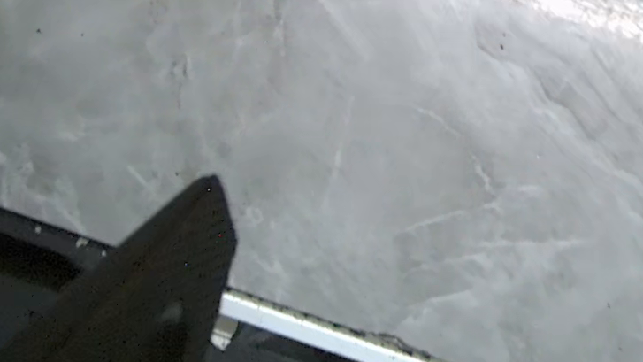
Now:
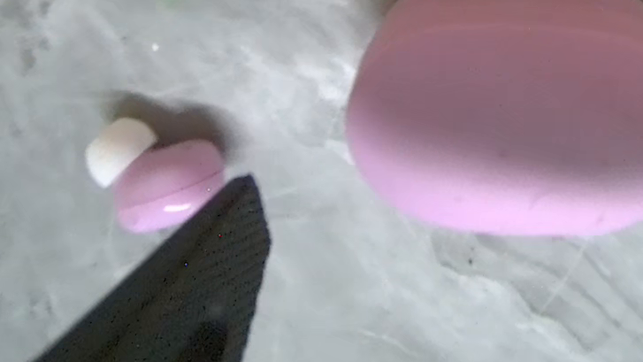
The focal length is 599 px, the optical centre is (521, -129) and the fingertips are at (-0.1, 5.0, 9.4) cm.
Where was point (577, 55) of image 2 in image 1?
out of view
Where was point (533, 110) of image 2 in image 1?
out of view
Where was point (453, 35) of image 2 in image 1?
out of view
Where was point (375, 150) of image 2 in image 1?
out of view
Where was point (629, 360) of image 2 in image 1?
[623, 151]
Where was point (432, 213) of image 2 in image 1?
out of view
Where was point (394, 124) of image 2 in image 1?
out of view
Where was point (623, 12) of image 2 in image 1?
out of view
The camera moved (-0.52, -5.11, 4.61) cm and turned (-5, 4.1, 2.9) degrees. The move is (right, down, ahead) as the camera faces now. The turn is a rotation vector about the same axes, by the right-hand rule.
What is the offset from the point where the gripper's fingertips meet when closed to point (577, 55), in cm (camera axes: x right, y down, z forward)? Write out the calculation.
Same point in image 1: out of view, so can't triangulate
Depth by eye ≈ 9.6 cm
Right of the camera ≈ 0.9 cm
Down from the camera ≈ 2.8 cm
Offset = (right, down, depth) - fingertips = (0.9, 2.8, 9.6) - (-0.1, 5.0, 9.4) = (1.0, -2.2, 0.2) cm
Is that point where the fingertips would close? no
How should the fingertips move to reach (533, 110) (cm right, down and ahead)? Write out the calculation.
Same point in image 1: out of view, so can't triangulate
Depth by eye ≈ 9.9 cm
Right of the camera ≈ 0.2 cm
Down from the camera ≈ 3.7 cm
Offset = (right, down, depth) - fingertips = (0.2, 3.7, 9.9) - (-0.1, 5.0, 9.4) = (0.3, -1.3, 0.5) cm
Is that point where the fingertips would close? maybe
